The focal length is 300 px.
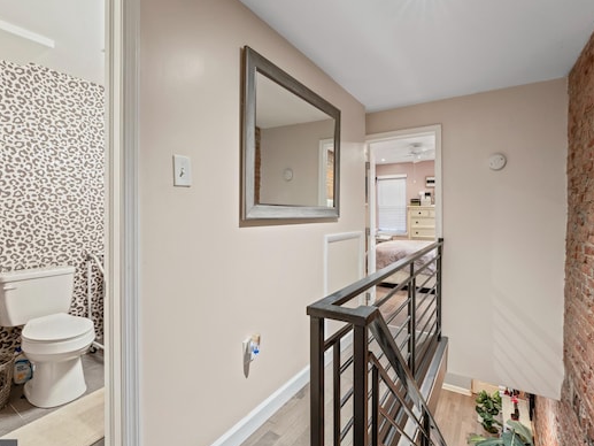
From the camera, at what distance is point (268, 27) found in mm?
1763

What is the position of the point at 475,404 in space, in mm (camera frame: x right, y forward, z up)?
(2484, 4098, -2512)

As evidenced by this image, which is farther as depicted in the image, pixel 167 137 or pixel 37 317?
pixel 37 317

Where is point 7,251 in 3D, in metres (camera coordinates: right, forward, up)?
(-2.14, 2.28, -0.21)

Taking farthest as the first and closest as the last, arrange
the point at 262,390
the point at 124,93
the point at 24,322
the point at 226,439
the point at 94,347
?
the point at 94,347 → the point at 24,322 → the point at 262,390 → the point at 226,439 → the point at 124,93

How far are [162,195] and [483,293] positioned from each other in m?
2.77

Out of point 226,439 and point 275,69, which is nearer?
point 226,439

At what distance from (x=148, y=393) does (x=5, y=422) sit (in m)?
1.42

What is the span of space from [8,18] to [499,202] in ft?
12.5

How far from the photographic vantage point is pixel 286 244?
1970 mm

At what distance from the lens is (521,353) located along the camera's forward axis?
250cm

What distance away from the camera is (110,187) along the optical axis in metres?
1.15

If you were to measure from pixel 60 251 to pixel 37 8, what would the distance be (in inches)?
68.6

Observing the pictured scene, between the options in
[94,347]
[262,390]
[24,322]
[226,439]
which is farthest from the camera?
[94,347]

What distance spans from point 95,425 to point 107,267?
4.16ft

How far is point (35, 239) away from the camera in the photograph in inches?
95.5

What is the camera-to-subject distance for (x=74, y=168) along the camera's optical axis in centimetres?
263

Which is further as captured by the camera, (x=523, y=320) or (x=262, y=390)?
(x=523, y=320)

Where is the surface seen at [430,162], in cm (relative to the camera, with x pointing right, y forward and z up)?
(326, 716, 147)

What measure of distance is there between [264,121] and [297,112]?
38cm

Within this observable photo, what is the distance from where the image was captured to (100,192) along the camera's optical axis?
9.28 ft

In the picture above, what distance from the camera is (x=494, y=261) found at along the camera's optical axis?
2.61 m

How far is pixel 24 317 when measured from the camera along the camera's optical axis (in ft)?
7.36
